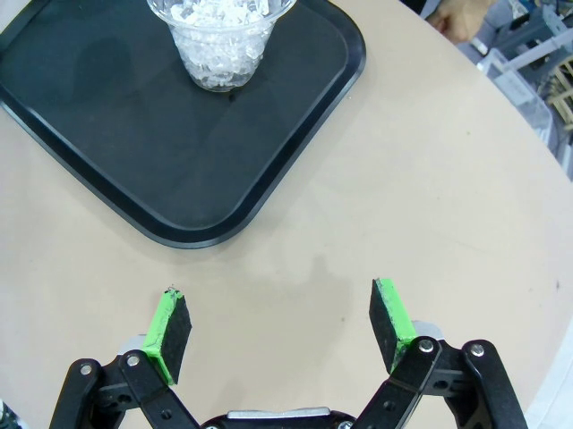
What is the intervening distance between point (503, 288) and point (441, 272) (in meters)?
0.084

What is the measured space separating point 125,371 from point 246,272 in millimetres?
161

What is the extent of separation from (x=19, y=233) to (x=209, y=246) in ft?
0.601

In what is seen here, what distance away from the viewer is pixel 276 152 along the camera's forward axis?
25.3 centimetres

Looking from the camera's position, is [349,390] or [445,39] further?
[445,39]

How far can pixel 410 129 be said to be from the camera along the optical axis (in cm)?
28.0

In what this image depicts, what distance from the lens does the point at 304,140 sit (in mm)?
253

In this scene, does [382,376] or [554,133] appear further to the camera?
[554,133]

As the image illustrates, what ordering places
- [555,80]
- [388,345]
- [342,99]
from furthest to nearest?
1. [555,80]
2. [342,99]
3. [388,345]

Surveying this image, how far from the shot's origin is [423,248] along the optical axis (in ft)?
0.873

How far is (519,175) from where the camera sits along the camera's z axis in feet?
0.970

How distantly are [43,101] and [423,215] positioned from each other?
1.220 ft

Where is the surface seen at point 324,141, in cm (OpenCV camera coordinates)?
(2.9, -6.7, 26.7)

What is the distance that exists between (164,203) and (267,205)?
0.080 meters

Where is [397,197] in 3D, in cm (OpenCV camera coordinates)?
(9.2, -2.0, 26.9)

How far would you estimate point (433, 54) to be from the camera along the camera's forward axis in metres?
0.299

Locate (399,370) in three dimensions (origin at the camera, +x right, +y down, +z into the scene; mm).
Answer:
(32, 43, 83)

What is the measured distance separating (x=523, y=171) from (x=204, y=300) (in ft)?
1.157

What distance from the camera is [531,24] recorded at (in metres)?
0.356

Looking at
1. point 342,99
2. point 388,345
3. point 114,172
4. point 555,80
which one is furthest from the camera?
point 555,80

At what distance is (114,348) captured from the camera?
21.7 centimetres

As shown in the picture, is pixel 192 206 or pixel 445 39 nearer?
pixel 192 206

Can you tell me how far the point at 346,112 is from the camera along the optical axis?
27.4 cm
